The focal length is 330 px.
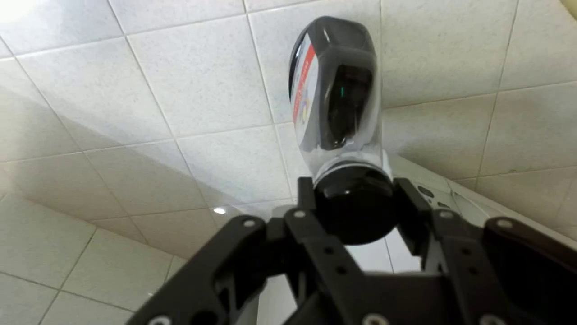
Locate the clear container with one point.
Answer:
[336, 90]

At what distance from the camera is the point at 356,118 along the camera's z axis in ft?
0.64

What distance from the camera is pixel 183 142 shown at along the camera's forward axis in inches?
13.96

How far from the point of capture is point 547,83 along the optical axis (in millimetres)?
305

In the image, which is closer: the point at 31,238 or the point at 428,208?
the point at 428,208

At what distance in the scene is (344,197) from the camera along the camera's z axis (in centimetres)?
14.9

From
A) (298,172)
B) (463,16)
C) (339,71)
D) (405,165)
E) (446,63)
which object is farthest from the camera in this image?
(298,172)

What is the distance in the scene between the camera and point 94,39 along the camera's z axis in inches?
11.26

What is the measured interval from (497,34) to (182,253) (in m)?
0.46

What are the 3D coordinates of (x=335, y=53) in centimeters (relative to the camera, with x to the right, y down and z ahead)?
(2.7, -6.8, 20.3)

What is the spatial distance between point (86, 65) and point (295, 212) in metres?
0.28

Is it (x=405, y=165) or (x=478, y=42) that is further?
(x=405, y=165)

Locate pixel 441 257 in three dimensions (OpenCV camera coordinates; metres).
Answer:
(0.044, 0.028, 0.096)

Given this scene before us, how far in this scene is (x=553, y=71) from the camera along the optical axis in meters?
0.30

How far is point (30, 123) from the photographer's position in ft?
1.13

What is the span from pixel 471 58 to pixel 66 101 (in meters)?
0.38

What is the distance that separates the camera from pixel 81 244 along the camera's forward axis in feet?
1.39

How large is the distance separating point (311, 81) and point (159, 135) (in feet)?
0.68
